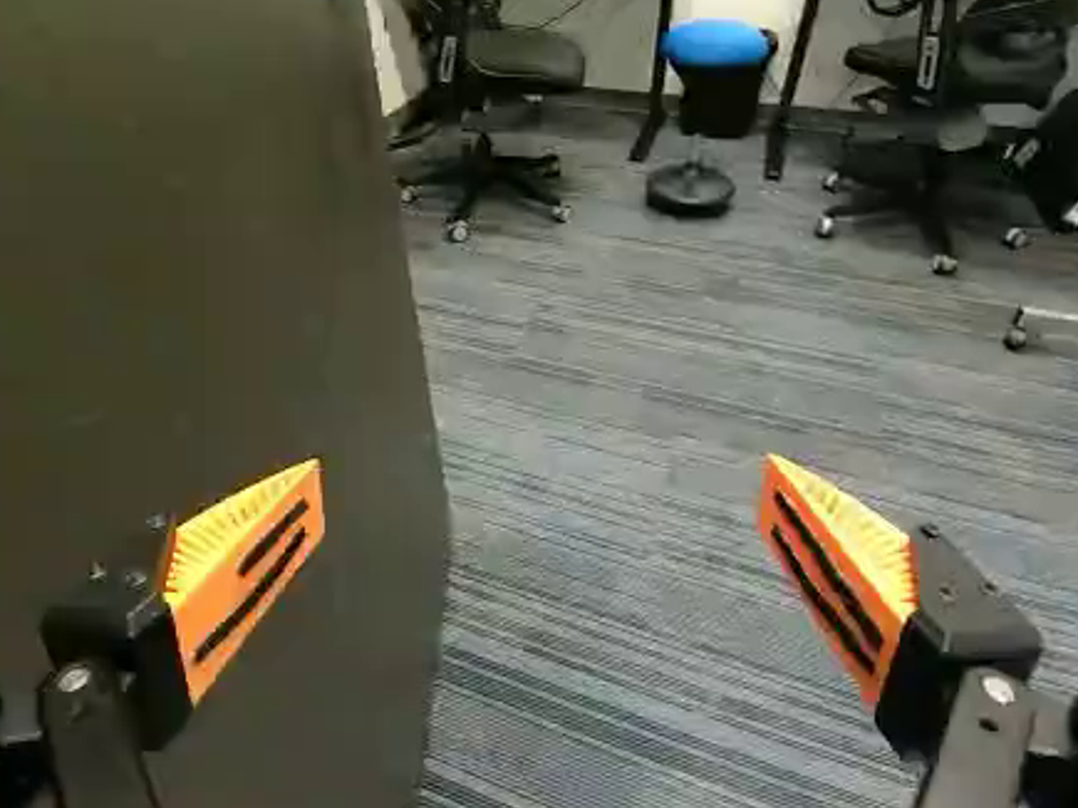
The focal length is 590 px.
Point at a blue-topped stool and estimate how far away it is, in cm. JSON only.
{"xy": [714, 55], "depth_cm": 174.9}
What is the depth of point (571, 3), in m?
2.766
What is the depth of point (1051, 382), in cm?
145.3
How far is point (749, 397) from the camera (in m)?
1.447
